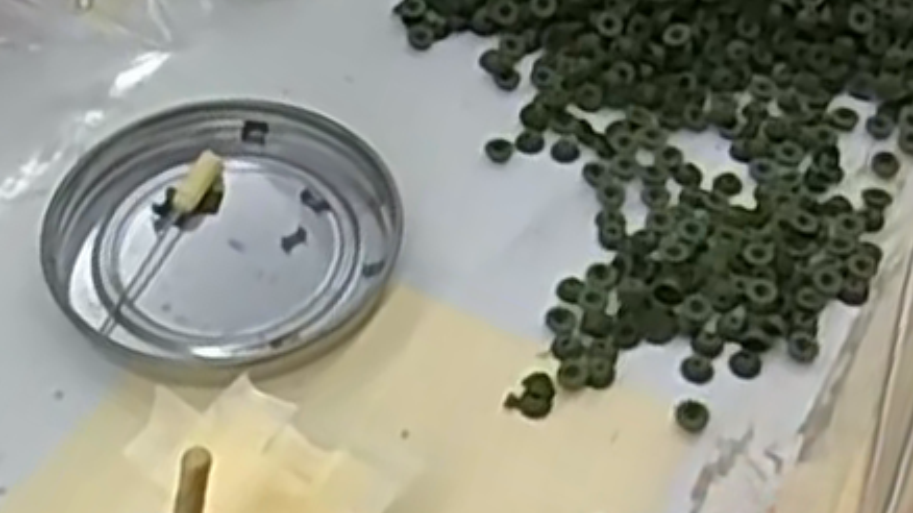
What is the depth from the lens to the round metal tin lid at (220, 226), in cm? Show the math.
Edges: (38, 246), (402, 246)
Physical span across the view ≈ 8.5 cm
Span in the image = 402 - 38 = 364 px
Focal length ≈ 1430 px
Depth = focal length * physical span / span in the image = 1430 * 8.5 / 364 = 33.4 cm
